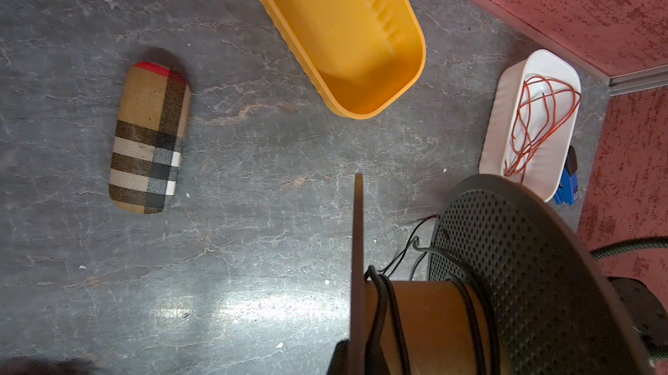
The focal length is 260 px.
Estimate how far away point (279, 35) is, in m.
0.357
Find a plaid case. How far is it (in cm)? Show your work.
Pixel: (154, 108)
Endpoints: (137, 212), (161, 66)
Span in pixels = √((161 - 137)² + (212 - 66)²) = 148 px
Physical span ≈ 15.7 cm
Distance = focal length · physical span / span in pixels = 260 · 15.7 / 148 = 27.6 cm
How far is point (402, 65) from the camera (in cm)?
39.9
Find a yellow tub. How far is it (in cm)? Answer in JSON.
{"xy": [345, 21], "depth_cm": 38.3}
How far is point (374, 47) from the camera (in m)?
0.405
